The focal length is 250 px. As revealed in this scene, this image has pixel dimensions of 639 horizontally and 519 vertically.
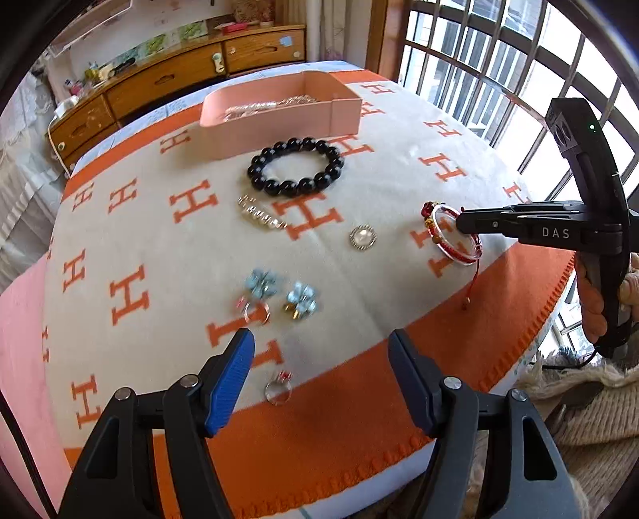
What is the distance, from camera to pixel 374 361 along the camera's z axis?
15.0 cm

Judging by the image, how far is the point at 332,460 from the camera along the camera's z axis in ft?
0.393

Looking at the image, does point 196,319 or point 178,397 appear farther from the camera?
point 196,319

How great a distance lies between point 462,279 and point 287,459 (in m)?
0.186

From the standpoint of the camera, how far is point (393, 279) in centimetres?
17.7

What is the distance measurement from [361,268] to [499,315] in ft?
0.412

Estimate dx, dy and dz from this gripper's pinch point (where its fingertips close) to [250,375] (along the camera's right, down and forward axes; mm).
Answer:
(-44, 33, 15)

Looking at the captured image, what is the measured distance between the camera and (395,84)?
0.367 meters

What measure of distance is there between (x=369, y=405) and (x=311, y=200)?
170 mm

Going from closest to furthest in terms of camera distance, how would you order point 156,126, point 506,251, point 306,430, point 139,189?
point 306,430
point 506,251
point 139,189
point 156,126

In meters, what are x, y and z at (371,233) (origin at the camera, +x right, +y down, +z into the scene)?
(0.043, -0.031, 0.195)

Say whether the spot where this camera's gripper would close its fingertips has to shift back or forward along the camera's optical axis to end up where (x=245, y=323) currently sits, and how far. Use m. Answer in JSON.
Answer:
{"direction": "forward", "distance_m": 0.030}

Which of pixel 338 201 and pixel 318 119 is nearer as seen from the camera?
pixel 338 201

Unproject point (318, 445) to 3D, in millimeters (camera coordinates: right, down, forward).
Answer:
(0, 108, 125)

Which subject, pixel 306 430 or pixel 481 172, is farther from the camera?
pixel 481 172

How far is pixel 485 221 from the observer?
6.44 inches

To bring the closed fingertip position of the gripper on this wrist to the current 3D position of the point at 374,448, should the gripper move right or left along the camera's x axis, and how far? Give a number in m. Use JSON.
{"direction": "right", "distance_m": 0.036}

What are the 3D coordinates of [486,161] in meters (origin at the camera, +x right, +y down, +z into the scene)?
(0.234, -0.152, 0.258)

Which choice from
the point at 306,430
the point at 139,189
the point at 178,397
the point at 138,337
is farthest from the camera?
the point at 139,189

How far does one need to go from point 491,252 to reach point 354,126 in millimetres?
204

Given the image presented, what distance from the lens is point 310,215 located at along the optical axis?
202 millimetres

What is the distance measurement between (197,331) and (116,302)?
0.312 feet

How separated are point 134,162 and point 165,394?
1.131 ft

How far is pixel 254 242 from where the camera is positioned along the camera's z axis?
0.190 metres

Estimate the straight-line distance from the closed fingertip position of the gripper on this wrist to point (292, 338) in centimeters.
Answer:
3.3

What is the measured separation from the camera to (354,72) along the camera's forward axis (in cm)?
39.2

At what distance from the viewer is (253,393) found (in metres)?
0.140
